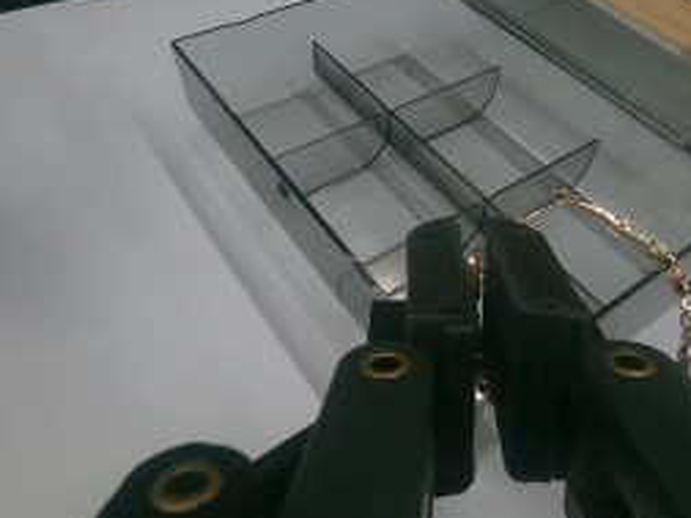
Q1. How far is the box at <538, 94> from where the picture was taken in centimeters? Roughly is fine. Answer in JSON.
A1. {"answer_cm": 25}

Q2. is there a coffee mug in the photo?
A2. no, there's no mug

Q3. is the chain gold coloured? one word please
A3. yes

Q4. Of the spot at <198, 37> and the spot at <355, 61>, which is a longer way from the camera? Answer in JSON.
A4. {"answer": "spot at <355, 61>"}

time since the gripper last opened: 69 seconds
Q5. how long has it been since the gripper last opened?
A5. it's been 69 seconds since the gripper last opened.

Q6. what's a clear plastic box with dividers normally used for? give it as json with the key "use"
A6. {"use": "sorting and storing small items"}

